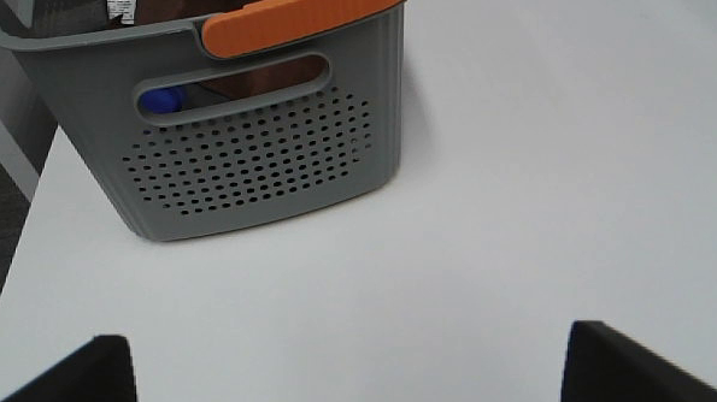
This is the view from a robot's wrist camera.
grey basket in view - yes
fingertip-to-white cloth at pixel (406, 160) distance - white cloth not visible
